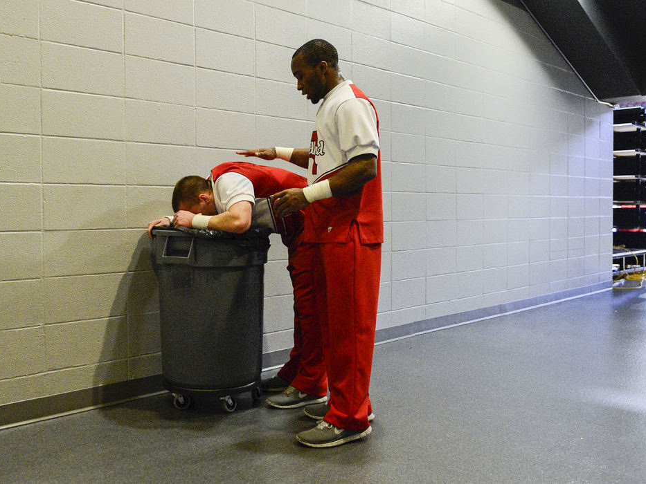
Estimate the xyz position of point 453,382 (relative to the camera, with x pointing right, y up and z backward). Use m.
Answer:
(0.71, -0.76, -3.01)

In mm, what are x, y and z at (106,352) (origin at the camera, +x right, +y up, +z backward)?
(-1027, -525, -2688)

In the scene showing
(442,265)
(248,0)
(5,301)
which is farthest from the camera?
(442,265)

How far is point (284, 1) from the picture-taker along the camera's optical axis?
330cm

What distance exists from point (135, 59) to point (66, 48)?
12.3 inches

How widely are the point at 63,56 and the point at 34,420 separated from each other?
160cm

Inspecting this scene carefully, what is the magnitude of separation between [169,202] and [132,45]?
77 cm

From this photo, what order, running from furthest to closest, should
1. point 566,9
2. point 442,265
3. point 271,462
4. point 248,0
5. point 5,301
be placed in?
point 566,9 > point 442,265 > point 248,0 > point 5,301 > point 271,462

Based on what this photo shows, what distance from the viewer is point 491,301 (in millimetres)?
4915

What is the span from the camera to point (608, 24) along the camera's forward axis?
18.9ft

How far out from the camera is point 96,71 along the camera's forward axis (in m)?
2.61

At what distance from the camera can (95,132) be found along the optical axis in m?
2.61

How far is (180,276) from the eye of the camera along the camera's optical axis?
241 cm

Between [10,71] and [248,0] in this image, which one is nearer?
[10,71]

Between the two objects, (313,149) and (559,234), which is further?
(559,234)

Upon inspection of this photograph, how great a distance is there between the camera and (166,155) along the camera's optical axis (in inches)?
112

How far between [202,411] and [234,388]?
9.1 inches

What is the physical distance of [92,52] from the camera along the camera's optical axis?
2.59 metres

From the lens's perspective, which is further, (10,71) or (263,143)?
(263,143)

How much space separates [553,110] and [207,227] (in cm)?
456

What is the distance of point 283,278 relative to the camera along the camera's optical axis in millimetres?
3349

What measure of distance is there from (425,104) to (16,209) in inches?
115

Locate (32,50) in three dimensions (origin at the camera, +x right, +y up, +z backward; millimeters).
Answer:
(-1240, 821, -2423)
